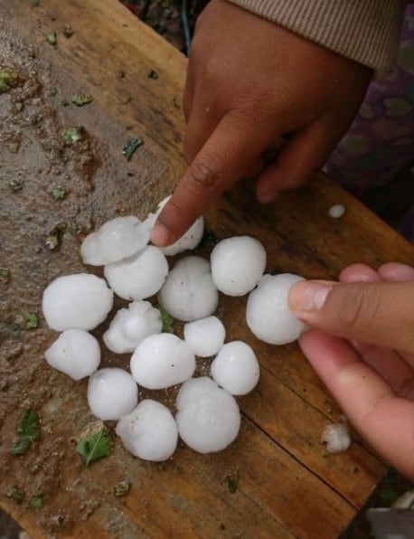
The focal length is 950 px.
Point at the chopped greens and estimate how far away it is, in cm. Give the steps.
Location: (26, 431)
Edge pixels: (18, 454), (33, 410)
Size in pixels = √((33 - 18)² + (454 - 410)²) = 46 px
Actual size ≈ 1.8 cm
Depth = focal length × actual size / size in pixels = 950 × 1.8 / 46 = 37.2 cm
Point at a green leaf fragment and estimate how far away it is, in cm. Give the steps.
Location: (94, 445)
Edge pixels: (81, 458), (108, 430)
Size in pixels = √((108 - 81)² + (458 - 430)²) = 39 px
Actual size ≈ 1.4 cm
Depth = focal length × actual size / size in pixels = 950 × 1.4 / 39 = 34.1 cm
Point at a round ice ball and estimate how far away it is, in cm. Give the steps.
Location: (206, 415)
Edge pixels: (192, 378), (219, 450)
Size in pixels = √((219 - 192)² + (450 - 378)²) = 77 px
Actual size ≈ 2.9 cm
Depth = focal length × actual size / size in pixels = 950 × 2.9 / 77 = 35.8 cm
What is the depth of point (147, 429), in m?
0.351
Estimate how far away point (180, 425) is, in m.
0.355
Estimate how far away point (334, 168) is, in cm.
46.2
